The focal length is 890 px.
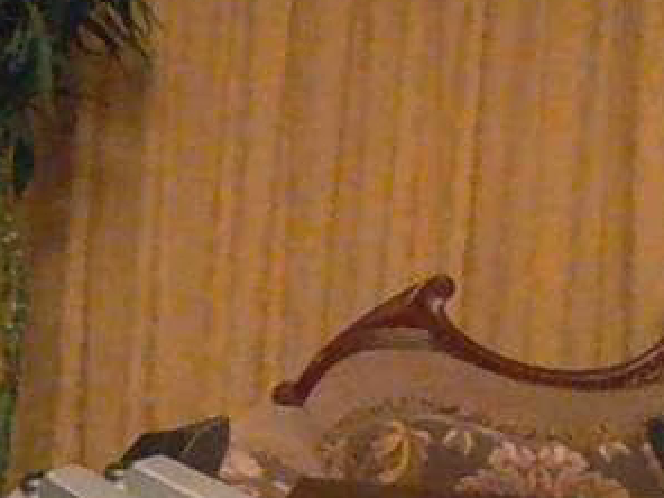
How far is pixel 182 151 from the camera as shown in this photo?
2501 millimetres

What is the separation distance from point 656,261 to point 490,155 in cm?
53.2

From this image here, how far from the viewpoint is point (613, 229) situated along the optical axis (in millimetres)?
2370

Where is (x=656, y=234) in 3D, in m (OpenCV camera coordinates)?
(0.874, -0.039, 2.321)

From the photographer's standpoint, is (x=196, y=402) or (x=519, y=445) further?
(x=196, y=402)

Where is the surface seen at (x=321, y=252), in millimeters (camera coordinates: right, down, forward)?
(-25, 9, 2480)

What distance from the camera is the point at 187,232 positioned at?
2.516 metres

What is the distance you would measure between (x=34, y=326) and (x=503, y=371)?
135.9cm

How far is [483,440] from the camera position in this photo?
5.411 feet

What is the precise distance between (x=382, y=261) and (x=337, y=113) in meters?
0.429

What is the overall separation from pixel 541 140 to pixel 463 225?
0.317 metres

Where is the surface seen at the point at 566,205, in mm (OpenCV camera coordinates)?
(645, -120, 2385)

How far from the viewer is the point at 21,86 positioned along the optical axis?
1.867 m

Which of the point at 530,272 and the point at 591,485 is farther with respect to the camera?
the point at 530,272

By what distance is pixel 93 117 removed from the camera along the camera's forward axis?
2.516 meters

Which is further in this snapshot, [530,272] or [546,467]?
[530,272]

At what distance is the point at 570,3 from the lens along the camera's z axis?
2351 millimetres

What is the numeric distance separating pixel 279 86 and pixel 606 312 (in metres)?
1.102

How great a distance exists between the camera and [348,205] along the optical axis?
2.459m

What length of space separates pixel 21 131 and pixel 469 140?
1.148 m

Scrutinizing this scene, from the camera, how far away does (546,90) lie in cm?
237.0
